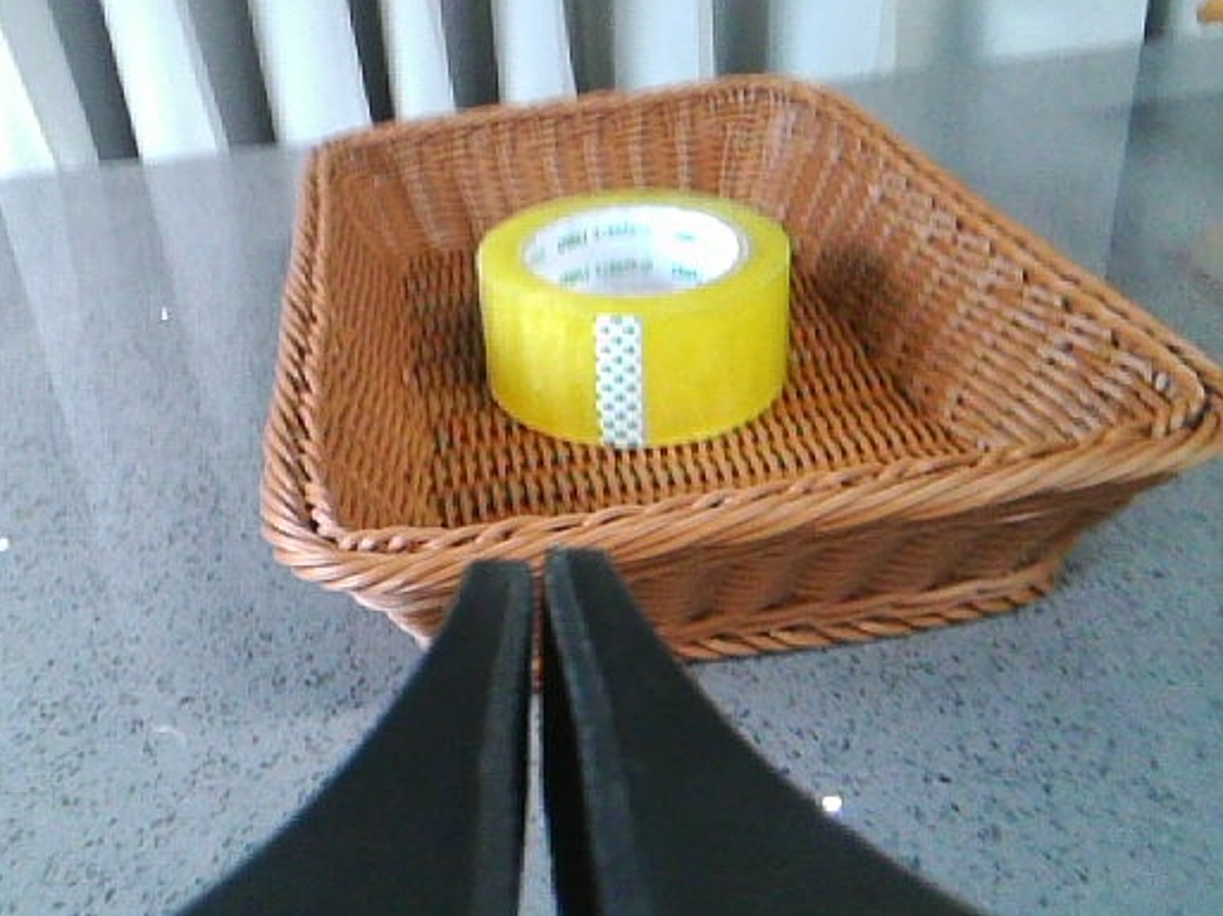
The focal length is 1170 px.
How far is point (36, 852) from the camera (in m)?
0.27
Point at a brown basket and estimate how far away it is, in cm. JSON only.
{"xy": [978, 401], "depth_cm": 37.1}
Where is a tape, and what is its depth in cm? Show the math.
Location: (635, 306)
Edges: (482, 319), (787, 319)
Span in the image = 787 - 482 = 305 px
Real span ~ 10.3 cm
Distance = focal length * real span / span in the image = 1170 * 10.3 / 305 = 39.5 cm
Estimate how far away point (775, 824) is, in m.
0.07
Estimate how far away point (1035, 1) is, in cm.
77.3
